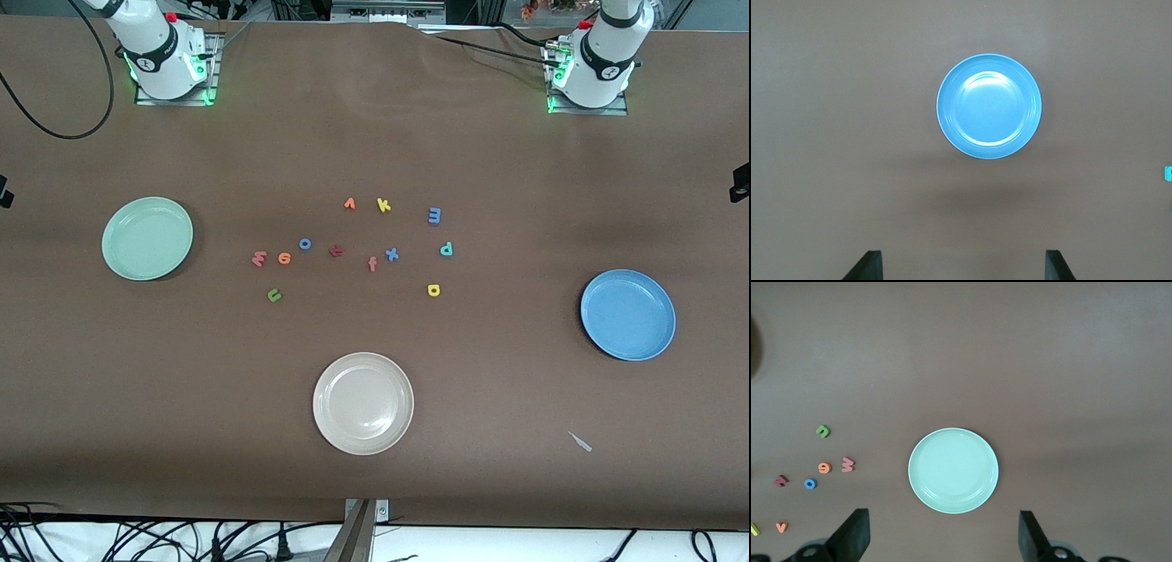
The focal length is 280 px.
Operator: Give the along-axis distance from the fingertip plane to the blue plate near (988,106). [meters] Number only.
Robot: 0.382
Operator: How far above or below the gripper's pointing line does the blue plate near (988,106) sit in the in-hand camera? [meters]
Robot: 0.117 up
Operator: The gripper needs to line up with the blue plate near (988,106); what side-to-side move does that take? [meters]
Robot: 0.022 right
